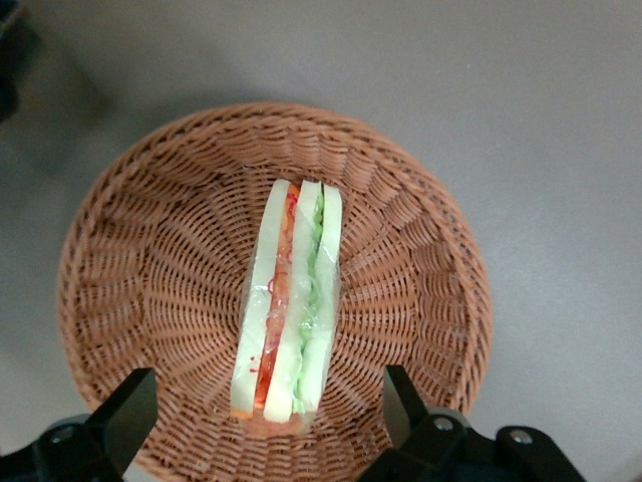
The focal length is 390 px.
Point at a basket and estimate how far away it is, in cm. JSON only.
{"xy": [140, 252], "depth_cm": 29.3}
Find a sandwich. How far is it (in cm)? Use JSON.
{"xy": [290, 291], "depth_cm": 21.8}
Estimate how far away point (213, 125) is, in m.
0.232
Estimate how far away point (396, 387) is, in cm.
13.2
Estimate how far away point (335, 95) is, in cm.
28.1
